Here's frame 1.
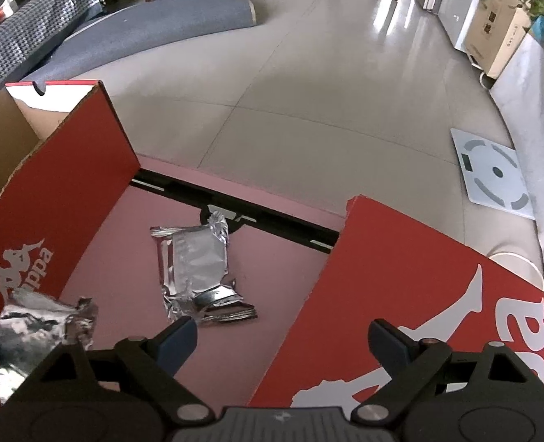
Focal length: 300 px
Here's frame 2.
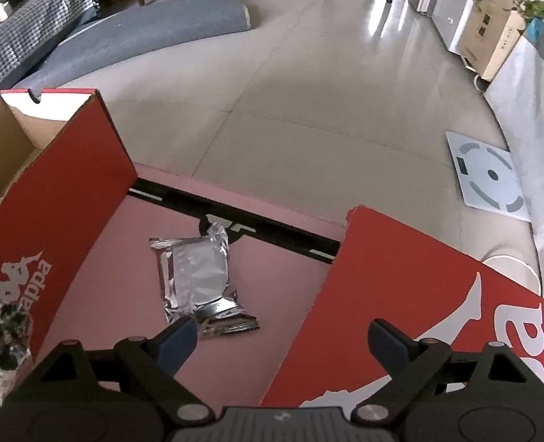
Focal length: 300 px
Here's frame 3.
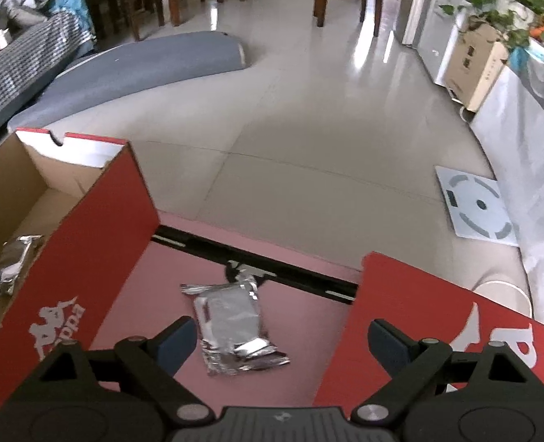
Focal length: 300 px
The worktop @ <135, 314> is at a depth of 26.6 centimeters.
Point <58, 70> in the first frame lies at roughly 85.7 centimeters from the camera.
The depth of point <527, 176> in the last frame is 63.3 centimeters.
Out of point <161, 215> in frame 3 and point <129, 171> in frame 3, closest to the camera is point <129, 171> in frame 3.
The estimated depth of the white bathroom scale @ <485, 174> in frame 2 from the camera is 65.5 centimeters.
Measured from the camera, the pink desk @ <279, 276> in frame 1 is 24.6 centimeters away.
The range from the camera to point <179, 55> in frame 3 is 102.6 centimeters.
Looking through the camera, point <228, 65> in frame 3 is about 108.8 centimeters away.
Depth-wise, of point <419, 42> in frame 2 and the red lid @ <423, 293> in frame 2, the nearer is the red lid @ <423, 293> in frame 2.
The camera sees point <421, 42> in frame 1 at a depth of 104.8 centimeters.
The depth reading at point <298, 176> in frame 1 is 63.5 centimeters.
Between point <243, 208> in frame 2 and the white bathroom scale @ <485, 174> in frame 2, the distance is 69.9 centimeters.
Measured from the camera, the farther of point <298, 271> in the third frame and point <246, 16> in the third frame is point <246, 16> in the third frame.
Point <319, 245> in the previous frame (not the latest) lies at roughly 27.0 centimeters from the camera.
